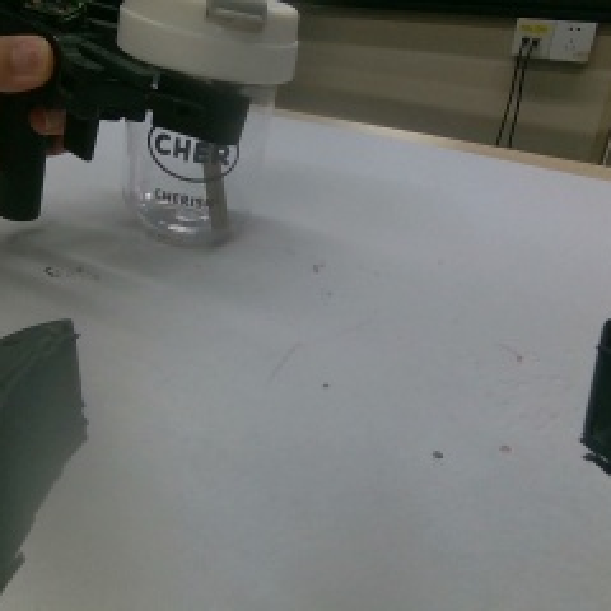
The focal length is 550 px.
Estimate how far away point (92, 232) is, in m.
0.31
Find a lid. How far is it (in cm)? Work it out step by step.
Location: (212, 39)
Endpoints: (118, 42), (296, 42)
Size in the image = 296 - 118 = 178 px
Real size ≈ 7.8 cm
Depth = focal length × real size / size in the image = 550 × 7.8 / 178 = 24.1 cm
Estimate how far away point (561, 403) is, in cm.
19.4
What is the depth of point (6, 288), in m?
0.26
